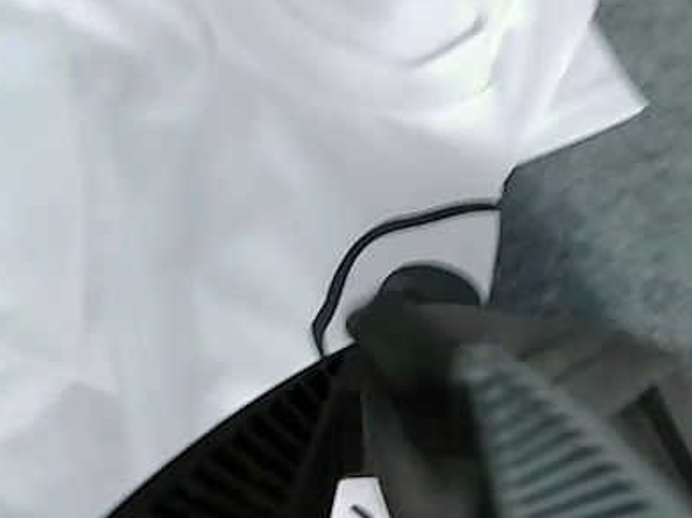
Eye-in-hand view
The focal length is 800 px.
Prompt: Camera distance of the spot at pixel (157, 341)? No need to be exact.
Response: approximately 217 millimeters

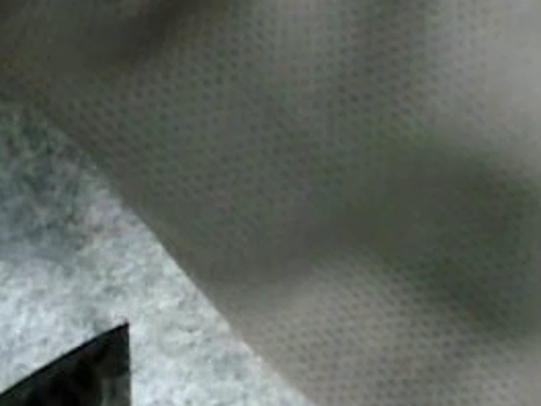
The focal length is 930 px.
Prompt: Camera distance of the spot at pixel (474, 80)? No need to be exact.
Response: approximately 118 millimeters

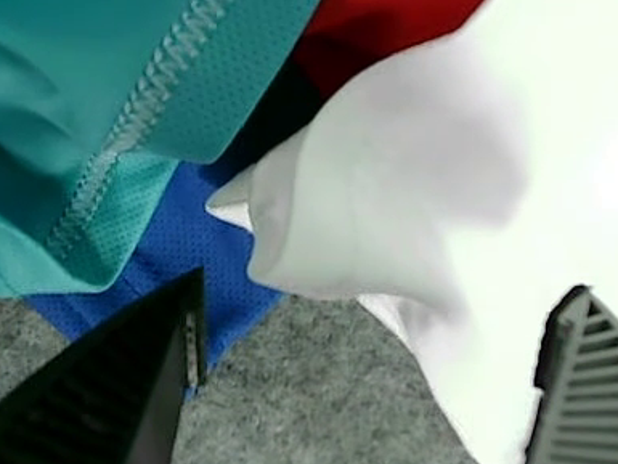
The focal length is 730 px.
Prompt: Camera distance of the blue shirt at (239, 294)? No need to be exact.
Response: approximately 155 millimeters

